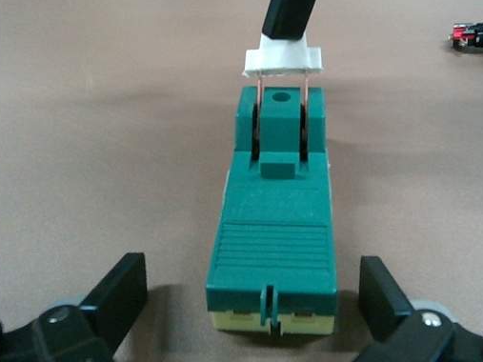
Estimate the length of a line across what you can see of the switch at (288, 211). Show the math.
True size ≈ 4.2 cm
Endpoints: (221, 211), (331, 211)
Size in pixels = 331 − 221 = 110 px
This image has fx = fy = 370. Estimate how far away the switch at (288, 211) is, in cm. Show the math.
Depth = focal length × true size / size in pixels = 370 × 4.2 / 110 = 14.1 cm
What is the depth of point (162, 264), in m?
0.159
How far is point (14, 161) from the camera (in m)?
0.216
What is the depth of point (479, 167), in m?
0.207
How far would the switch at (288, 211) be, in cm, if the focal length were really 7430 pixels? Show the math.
Depth = focal length × true size / size in pixels = 7430 × 4.2 / 110 = 283.7 cm
